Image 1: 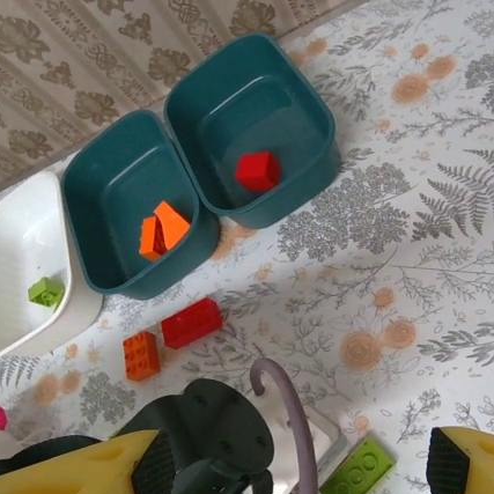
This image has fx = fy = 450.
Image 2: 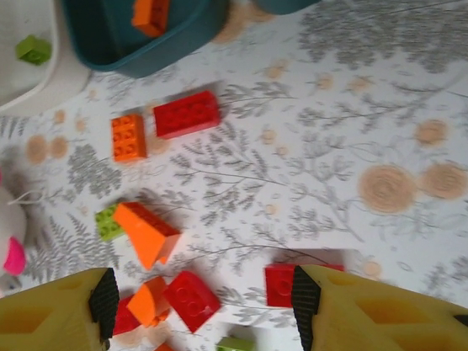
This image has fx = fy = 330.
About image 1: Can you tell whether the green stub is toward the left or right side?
Right
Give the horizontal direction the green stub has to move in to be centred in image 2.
Right
